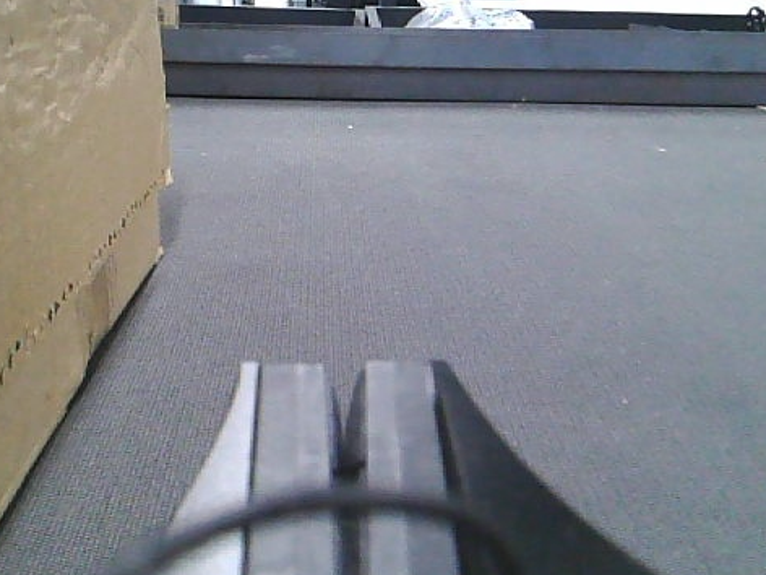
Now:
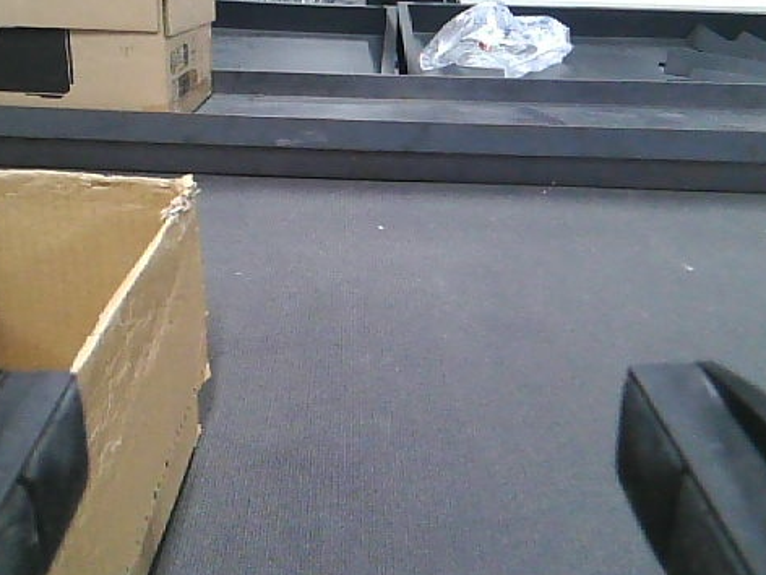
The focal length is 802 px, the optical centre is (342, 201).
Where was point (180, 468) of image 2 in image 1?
[140, 264]
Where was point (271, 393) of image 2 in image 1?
[237, 229]
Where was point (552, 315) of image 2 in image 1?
[526, 179]
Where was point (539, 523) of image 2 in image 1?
[519, 307]
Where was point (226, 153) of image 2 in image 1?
[192, 72]
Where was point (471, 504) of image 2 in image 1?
[448, 296]
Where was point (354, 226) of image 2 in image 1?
[323, 128]
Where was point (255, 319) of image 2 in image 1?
[221, 184]
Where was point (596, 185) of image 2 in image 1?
[566, 101]
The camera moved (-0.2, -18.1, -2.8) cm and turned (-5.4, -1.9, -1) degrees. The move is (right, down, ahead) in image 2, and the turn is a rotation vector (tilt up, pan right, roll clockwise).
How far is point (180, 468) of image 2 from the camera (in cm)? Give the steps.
In image 1: (140, 264)
Lens distortion: small
Corrected for the turn = (140, 264) rotated by (5.4, 1.9, 1) degrees = (168, 185)
Disparity in y = 185 − 468 = -283 px
Pixels from centre = 185 − 201 = -16 px
Depth = (focal length × move down − pixels from centre × move ahead) ÷ disparity = (802 × (-18.1) − (-16) × (-2.8)) ÷ (-283) = (-14516.2 − 44.8) ÷ (-283) = -14561 ÷ (-283) = 51.5 cm
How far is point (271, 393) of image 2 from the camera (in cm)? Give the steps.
In image 1: (237, 229)
Lens distortion: small
Corrected for the turn = (237, 229) rotated by (5.4, 1.9, 1) degrees = (264, 152)
Disparity in y = 152 − 393 = -241 px
Pixels from centre = 152 − 201 = -49 px
Depth = (focal length × move down − pixels from centre × move ahead) ÷ disparity = (802 × (-18.1) − (-49) × (-2.8)) ÷ (-241) = (-14516.2 − 137.2) ÷ (-241) = -14653.4 ÷ (-241) = 60.8 cm
